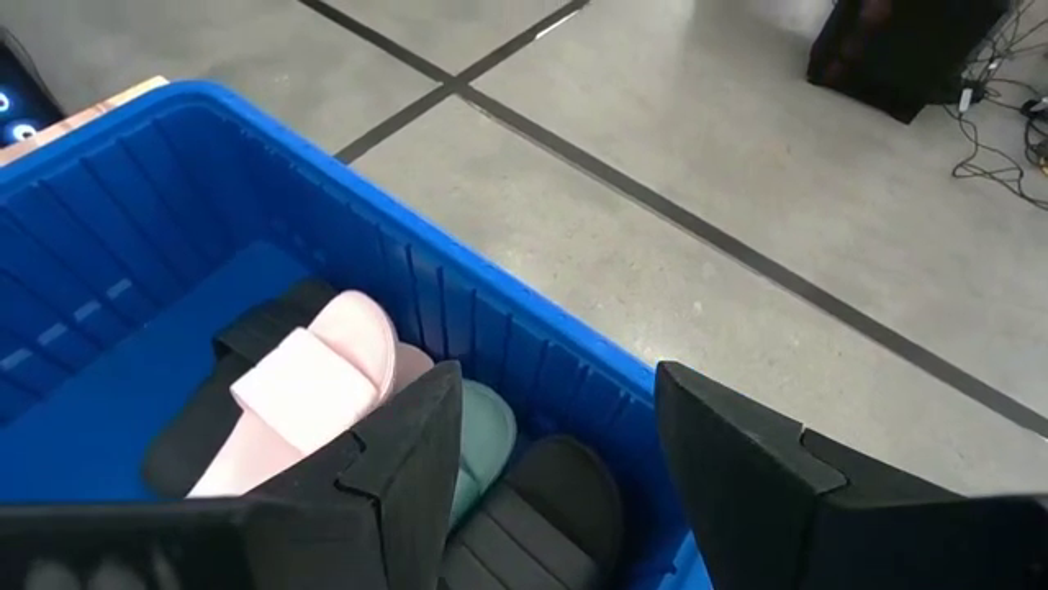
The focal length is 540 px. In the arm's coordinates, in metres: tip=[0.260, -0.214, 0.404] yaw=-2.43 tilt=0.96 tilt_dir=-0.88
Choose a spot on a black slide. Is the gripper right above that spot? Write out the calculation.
Black slide: at (536, 541)
Spot straight below the gripper: (521, 566)
Gap right in the image ≈ 0.010 m
Gap up in the image ≈ 0.014 m
Image right, in the arm's axes = (cos(yaw), sin(yaw)) = (cos(-2.43), sin(-2.43)) = (-0.757, -0.653)
Image up, in the arm's axes = (-sin(yaw), cos(yaw)) = (0.653, -0.757)
Move = gap right * image right + gap up * image up = 0.010 * (-0.757, -0.653) + 0.014 * (0.653, -0.757) = (0.002, -0.017) m
New position = tip + move = (0.260, -0.214) + (0.002, -0.017) = (0.262, -0.231) m
Distance to move = sqrt(0.002^2 + (-0.017)^2) = 0.017 m
Lined up (within 0.02 m)? 0.017 < 0.02, so yes
